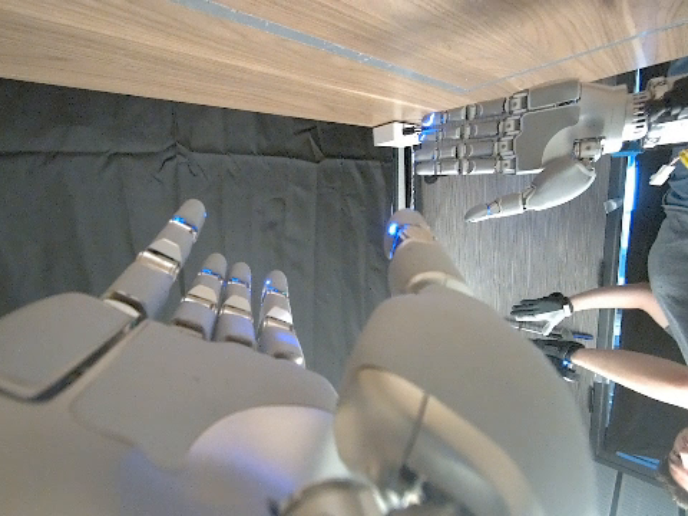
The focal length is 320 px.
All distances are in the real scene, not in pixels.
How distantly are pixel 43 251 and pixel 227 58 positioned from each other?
425 millimetres

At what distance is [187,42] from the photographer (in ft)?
1.157

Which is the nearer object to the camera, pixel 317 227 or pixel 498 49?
pixel 498 49

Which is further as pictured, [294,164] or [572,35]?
[294,164]

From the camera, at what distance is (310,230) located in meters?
0.905

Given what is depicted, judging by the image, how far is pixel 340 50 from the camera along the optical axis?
17.09 inches

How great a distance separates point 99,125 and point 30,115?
92 millimetres

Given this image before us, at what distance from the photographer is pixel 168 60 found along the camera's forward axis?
0.383 metres

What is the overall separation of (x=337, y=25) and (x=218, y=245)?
48.8 centimetres

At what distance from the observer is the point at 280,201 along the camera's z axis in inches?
31.94

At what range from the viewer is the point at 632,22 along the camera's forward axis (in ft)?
1.599

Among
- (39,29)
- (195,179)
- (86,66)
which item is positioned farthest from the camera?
(195,179)

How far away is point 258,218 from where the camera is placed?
77.2cm

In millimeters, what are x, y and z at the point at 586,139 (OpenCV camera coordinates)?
(255, -117, 387)

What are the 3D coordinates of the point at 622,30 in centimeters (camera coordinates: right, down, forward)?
(37.8, -29.0, 51.0)

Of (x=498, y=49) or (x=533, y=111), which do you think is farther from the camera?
(x=498, y=49)

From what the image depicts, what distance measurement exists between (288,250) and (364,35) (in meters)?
0.541

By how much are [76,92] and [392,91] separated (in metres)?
0.544

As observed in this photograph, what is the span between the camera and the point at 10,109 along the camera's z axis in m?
0.410

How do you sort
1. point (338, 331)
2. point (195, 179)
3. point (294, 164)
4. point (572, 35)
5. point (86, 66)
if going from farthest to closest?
point (338, 331) → point (294, 164) → point (195, 179) → point (572, 35) → point (86, 66)

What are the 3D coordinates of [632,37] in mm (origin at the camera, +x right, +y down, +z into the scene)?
(414, -297, 542)

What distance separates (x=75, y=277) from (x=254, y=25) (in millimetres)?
493

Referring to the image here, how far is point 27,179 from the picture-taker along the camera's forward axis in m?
0.437
